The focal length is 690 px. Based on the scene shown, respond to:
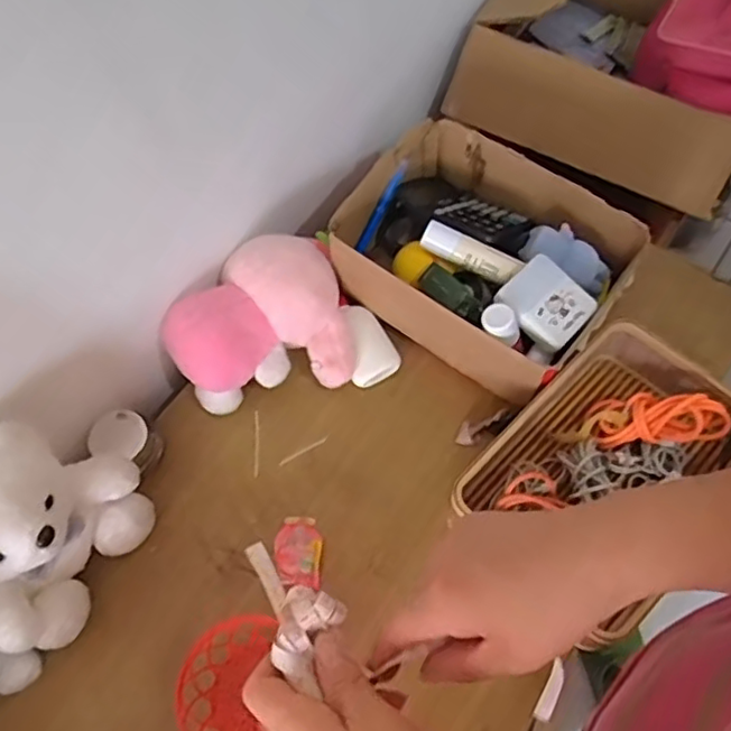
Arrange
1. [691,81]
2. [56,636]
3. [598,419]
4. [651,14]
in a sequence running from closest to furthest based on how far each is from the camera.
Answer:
[56,636], [598,419], [691,81], [651,14]

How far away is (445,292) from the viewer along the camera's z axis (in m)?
0.734

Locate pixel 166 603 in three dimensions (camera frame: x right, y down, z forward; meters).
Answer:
(-0.198, 0.237, 0.685)

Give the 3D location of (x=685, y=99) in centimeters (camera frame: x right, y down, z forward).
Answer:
(40.1, -33.4, 86.2)

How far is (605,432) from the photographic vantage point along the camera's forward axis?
0.718 meters

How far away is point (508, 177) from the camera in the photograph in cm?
81.3

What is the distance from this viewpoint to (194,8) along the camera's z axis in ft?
3.258

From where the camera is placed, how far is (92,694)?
655 mm

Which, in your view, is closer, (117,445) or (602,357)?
(117,445)

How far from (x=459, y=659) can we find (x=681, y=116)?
0.798 metres

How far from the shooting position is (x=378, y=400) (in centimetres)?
78.9

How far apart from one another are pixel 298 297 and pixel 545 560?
0.490 m

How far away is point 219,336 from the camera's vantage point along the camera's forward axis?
0.733 m

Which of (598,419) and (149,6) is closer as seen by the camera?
(598,419)

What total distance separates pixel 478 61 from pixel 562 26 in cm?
19.4

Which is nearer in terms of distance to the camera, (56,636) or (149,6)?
(56,636)

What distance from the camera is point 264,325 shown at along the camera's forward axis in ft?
2.460

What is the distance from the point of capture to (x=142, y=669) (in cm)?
65.5

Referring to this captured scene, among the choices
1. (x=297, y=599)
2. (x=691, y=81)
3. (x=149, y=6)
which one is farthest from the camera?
(x=149, y=6)

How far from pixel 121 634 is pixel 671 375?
0.622 meters

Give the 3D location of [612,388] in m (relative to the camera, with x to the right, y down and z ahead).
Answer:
(0.277, 0.026, 0.770)

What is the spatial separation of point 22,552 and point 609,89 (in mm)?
857
